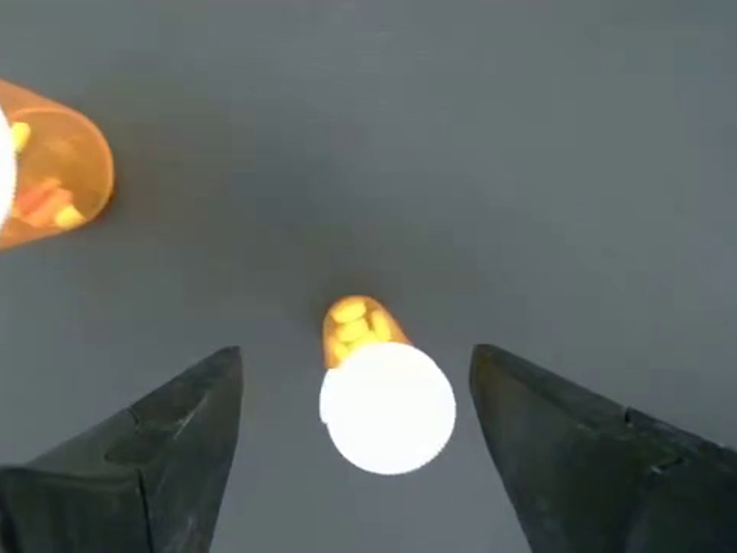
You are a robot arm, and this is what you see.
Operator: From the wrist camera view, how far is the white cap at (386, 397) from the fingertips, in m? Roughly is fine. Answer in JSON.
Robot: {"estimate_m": 0.02}
